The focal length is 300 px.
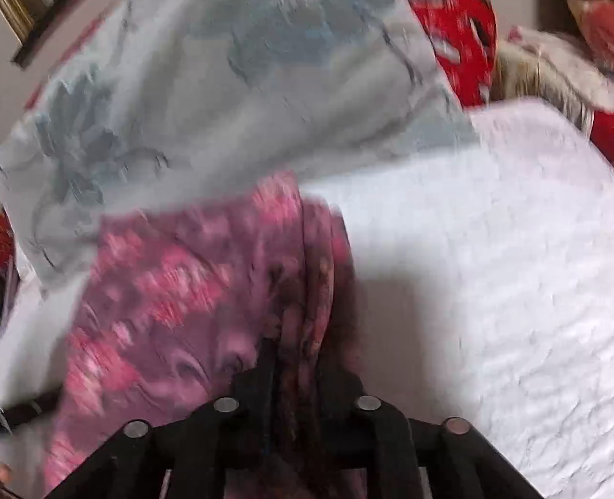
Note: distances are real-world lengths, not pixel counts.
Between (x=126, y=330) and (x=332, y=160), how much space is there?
0.191m

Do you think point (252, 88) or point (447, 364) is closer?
point (447, 364)

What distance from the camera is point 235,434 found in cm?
6.5

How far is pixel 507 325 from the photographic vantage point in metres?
0.119

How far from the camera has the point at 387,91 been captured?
18.9 centimetres

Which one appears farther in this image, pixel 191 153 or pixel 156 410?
pixel 191 153

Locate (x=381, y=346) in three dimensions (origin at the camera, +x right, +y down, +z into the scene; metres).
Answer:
(0.038, 0.048, 0.139)

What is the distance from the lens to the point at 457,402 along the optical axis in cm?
10.8

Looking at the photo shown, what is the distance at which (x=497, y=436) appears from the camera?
0.295ft

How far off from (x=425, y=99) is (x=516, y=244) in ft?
0.407

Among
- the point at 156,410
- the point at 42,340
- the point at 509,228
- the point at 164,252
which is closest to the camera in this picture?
the point at 156,410

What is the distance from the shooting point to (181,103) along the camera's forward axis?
20.2cm

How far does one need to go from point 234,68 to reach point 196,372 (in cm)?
20.3

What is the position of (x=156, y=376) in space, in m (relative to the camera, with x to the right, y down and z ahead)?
(-0.076, 0.064, 0.127)

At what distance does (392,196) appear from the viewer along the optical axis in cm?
20.1

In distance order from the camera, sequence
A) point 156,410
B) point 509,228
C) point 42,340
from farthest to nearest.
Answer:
point 42,340 → point 509,228 → point 156,410

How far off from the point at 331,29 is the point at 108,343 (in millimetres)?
255

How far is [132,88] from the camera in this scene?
195 millimetres

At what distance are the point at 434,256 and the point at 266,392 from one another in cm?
12.3

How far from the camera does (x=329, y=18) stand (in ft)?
0.539

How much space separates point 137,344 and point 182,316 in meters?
0.033

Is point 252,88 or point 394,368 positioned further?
point 252,88

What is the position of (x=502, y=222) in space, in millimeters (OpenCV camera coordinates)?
(120, -18, 153)
